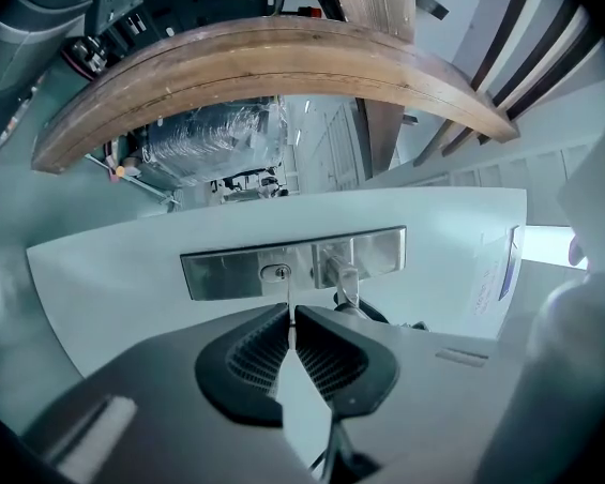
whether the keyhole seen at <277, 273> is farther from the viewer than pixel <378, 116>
Nope.
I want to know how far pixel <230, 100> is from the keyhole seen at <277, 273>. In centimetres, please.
Estimated: 44.0 cm.
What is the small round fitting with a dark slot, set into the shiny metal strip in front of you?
A keyhole
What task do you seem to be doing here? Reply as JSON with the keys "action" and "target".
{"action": "use a key", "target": "door lock"}
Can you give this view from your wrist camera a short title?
Gripper at a Door Lock
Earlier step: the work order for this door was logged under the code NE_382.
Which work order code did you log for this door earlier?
The work order code logged for this door was NE_382.
